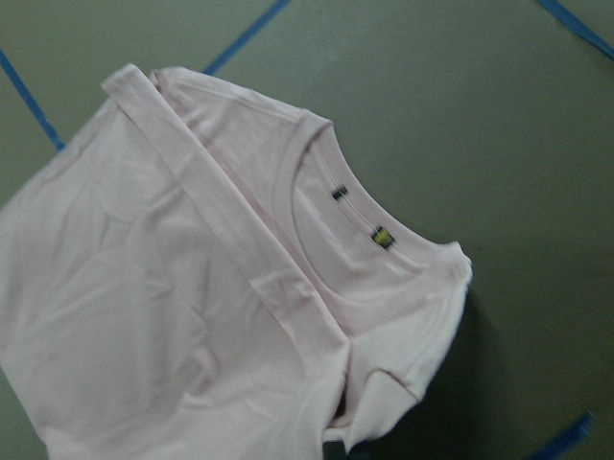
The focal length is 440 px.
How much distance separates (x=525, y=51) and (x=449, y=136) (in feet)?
0.280

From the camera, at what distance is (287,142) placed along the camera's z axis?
1.226 ft

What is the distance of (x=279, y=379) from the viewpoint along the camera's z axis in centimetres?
34.7

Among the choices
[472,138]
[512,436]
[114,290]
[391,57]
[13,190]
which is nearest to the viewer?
[512,436]

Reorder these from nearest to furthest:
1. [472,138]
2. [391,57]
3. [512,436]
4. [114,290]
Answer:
[512,436], [472,138], [391,57], [114,290]

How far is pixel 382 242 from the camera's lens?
344 mm

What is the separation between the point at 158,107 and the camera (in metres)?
0.408

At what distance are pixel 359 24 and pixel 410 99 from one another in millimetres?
81

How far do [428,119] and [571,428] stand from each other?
24.1 cm

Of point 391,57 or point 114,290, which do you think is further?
point 114,290

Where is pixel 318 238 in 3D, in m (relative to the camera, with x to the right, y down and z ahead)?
(0.008, 0.008, 0.357)

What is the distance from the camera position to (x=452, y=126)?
34.3cm

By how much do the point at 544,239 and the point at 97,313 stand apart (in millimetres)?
371

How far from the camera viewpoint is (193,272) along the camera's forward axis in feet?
1.235

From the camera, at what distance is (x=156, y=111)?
0.408 meters

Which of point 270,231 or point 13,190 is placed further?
point 13,190

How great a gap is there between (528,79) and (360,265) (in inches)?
7.47

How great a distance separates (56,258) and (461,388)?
14.50 inches

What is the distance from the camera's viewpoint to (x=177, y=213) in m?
0.387

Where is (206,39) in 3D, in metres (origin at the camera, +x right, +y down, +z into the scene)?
(-0.093, -0.174, 0.408)

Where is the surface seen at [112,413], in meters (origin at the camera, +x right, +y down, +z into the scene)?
(-0.167, 0.158, 0.378)

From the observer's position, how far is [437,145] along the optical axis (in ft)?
1.128
